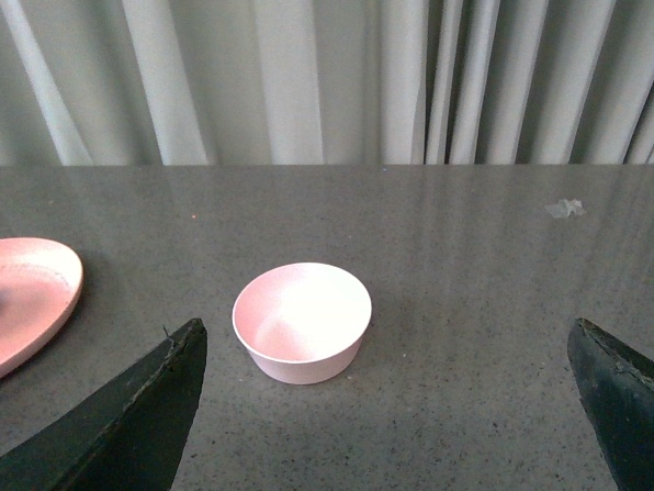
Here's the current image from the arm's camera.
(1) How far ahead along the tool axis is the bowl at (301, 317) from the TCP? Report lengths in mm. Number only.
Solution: 259
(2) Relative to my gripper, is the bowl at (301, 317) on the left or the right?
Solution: left
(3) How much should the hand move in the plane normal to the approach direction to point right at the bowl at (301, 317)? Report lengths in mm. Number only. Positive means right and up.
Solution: -59, -222
